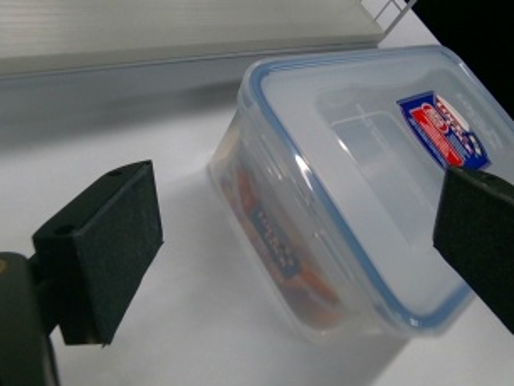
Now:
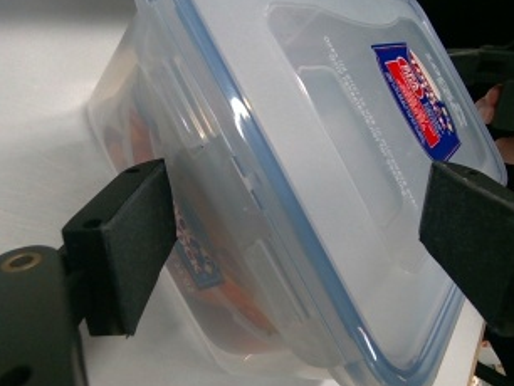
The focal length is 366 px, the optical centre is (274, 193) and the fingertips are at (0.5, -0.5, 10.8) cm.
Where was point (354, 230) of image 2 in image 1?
[382, 227]
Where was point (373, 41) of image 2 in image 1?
[399, 97]
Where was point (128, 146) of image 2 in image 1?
[236, 188]
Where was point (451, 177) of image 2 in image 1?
[468, 182]
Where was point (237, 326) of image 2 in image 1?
[313, 301]
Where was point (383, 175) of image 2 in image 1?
[407, 191]
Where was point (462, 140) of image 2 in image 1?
[494, 159]
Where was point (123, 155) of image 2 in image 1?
[233, 194]
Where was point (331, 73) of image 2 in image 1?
[363, 128]
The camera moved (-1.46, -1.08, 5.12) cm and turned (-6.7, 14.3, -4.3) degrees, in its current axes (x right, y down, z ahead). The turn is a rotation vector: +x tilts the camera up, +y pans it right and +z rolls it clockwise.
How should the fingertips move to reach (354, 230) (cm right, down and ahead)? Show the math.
In image 1: (382, 227)
Lens distortion: small
With the camera's turn undone = (382, 227) rotated by (6.7, -14.3, 4.3) degrees = (286, 188)
Parallax in x = 286 - 354 = -68 px
Pixels from centre = 286 - 274 = 12 px
Depth = (focal length × move right - pixels from centre × move ahead) / parallax = (366 × (-1.46) - 12 × 5.12) / (-68) = (-534.36 - 61.44) / (-68) = -595.8 / (-68) = 8.8 cm
Right of the camera = (x - centre x) × depth / focal length = (354 - 274) × 8.8 / 366 = 1.9 cm
Down from the camera = (y - centre y) × depth / focal length = (230 - 193) × 8.8 / 366 = 0.9 cm
Offset = (right, down, depth) - fingertips = (1.9, 0.9, 8.8) - (0.5, -0.5, 10.8) = (1.4, 1.4, -2.0) cm
Would the fingertips close on that exact spot? yes
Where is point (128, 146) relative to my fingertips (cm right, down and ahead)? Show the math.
In image 1: (236, 188)
Lens distortion: small
With the camera's turn undone = (236, 188) rotated by (6.7, -14.3, 4.3) degrees = (141, 136)
Parallax in x = 141 - 128 = 13 px
Pixels from centre = 141 - 274 = -133 px
Depth = (focal length × move right - pixels from centre × move ahead) / parallax = (366 × (-1.46) - (-133) × 5.12) / 13 = (-534.36 - (-680.96)) / 13 = 146.6 / 13 = 11.3 cm
Right of the camera = (x - centre x) × depth / focal length = (128 - 274) × 11.3 / 366 = -4.5 cm
Down from the camera = (y - centre y) × depth / focal length = (146 - 193) × 11.3 / 366 = -1.5 cm
Offset = (right, down, depth) - fingertips = (-4.5, -1.5, 11.3) - (0.5, -0.5, 10.8) = (-5.0, -1.0, 0.5) cm
Would the fingertips close on that exact spot? maybe
